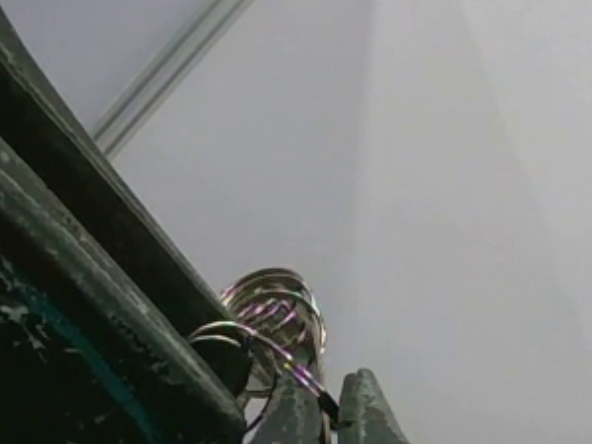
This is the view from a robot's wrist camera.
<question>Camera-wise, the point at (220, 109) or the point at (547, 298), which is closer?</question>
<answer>the point at (547, 298)</answer>
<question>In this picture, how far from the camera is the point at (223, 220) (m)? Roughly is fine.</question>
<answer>0.95 m</answer>
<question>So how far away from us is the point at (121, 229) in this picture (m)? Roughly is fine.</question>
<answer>0.14 m</answer>
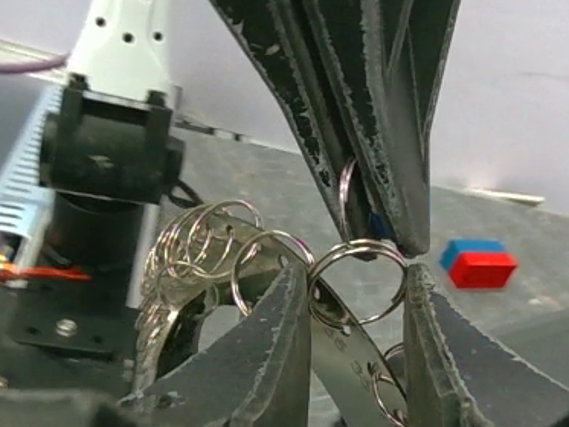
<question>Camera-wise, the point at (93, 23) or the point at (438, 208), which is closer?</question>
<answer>the point at (93, 23)</answer>
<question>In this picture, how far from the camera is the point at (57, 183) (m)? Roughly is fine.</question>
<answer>0.43 m</answer>
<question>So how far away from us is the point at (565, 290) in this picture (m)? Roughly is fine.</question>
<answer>0.69 m</answer>
